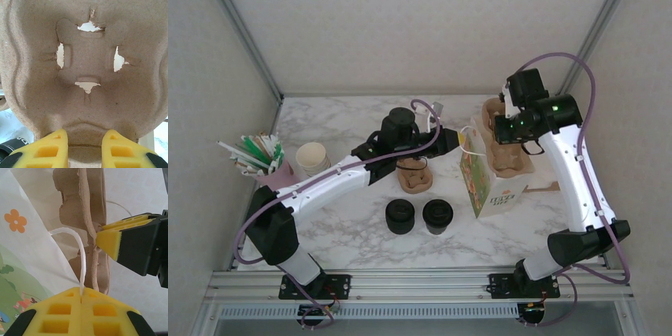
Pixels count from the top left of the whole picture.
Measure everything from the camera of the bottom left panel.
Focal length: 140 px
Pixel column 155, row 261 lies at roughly 15.0 cm from the camera.
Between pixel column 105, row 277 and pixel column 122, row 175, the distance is 43.6 cm.
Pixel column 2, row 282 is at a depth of 20.5 cm.
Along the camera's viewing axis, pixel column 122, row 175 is 50.7 cm out.
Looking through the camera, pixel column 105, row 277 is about 22.3 cm away.
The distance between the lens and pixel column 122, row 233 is 14.5 cm.
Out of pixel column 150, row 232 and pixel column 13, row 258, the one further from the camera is pixel column 13, row 258.
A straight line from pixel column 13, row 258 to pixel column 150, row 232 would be 15.9 cm long.
